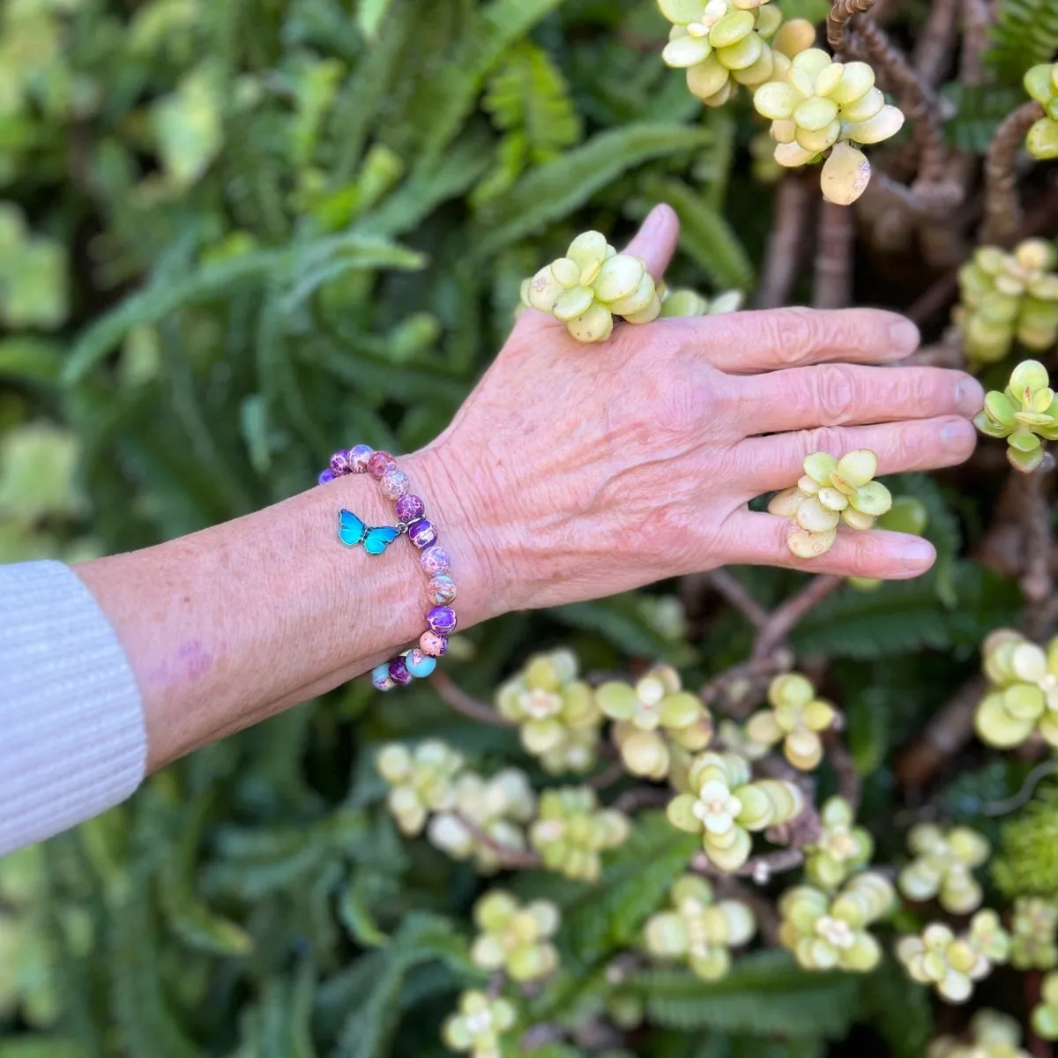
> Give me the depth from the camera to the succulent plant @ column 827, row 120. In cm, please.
About 43.3 cm from the camera.
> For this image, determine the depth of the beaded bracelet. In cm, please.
Somewhere near 47.8 cm.
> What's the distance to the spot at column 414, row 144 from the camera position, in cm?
Its depth is about 65.0 cm.
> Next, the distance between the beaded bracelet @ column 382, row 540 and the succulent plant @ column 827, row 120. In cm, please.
Around 18.2 cm, point to point.
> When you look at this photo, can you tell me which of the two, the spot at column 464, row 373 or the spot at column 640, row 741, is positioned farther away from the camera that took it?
That's the spot at column 464, row 373.
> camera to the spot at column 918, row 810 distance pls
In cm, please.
59.4 cm from the camera.
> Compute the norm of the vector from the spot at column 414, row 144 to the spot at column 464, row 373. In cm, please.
Estimated: 10.3 cm.
